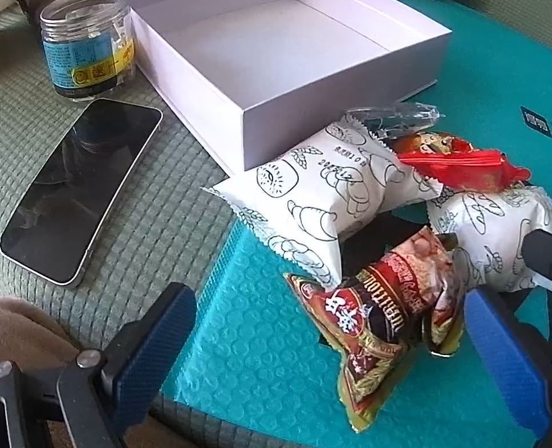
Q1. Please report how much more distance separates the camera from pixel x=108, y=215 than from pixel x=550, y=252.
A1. 8.2 centimeters

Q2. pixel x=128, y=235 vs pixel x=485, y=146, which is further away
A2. pixel x=485, y=146

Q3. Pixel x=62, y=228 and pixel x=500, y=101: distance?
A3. 42.1 centimeters

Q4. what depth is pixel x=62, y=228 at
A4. 19.4 centimeters

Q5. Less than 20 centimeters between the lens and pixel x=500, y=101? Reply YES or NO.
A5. NO

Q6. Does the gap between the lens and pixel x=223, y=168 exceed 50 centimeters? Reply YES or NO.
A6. NO

